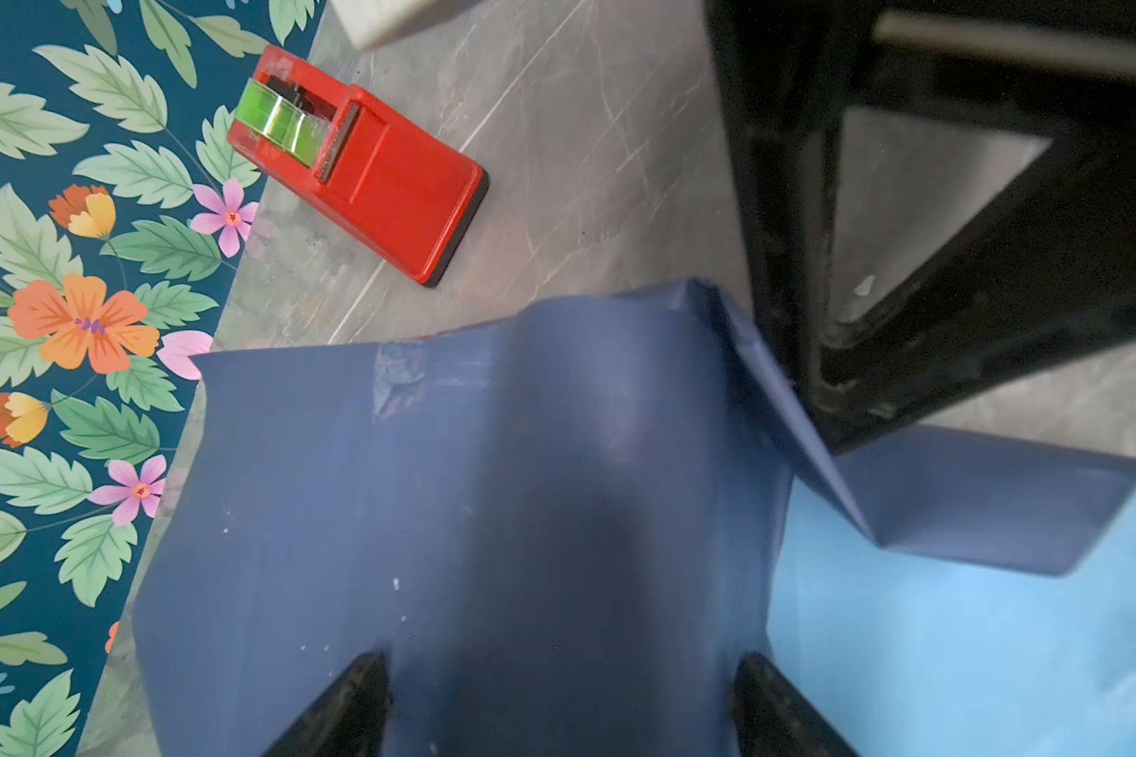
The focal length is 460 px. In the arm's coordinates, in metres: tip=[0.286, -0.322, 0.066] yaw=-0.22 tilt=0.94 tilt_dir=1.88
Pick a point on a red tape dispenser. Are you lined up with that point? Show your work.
Red tape dispenser: at (382, 179)
Where the gripper would land if lowered straight down: (670, 648)
Offset right in the picture ≈ -0.095 m
Offset up in the picture ≈ 0.174 m
Picture right, in the arm's axes = (cos(yaw), sin(yaw)) = (cos(-0.22), sin(-0.22)) = (0.976, -0.218)
Picture up, in the arm's axes = (-sin(yaw), cos(yaw)) = (0.218, 0.976)
Move = offset right · picture right + offset up · picture up = -0.095 · (0.976, -0.218) + 0.174 · (0.218, 0.976) = (-0.055, 0.191) m
Target = tip + move = (0.286, -0.322) + (-0.055, 0.191) = (0.231, -0.131) m
Distance to move = √((-0.055)² + 0.191²) = 0.199 m
Lined up (within 0.02 m)? 0.199 ≥ 0.02, so no
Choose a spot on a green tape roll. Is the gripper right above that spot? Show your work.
Green tape roll: at (295, 130)
Where the gripper would land if lowered straight down: (670, 648)
Offset right in the picture ≈ -0.147 m
Offset up in the picture ≈ 0.216 m
Picture right, in the arm's axes = (cos(yaw), sin(yaw)) = (cos(-0.22), sin(-0.22)) = (0.976, -0.218)
Picture up, in the arm's axes = (-sin(yaw), cos(yaw)) = (0.218, 0.976)
Move = offset right · picture right + offset up · picture up = -0.147 · (0.976, -0.218) + 0.216 · (0.218, 0.976) = (-0.096, 0.243) m
Target = tip + move = (0.286, -0.322) + (-0.096, 0.243) = (0.190, -0.079) m
Distance to move = √((-0.096)² + 0.243²) = 0.261 m
Lined up (within 0.02 m)? 0.261 ≥ 0.02, so no
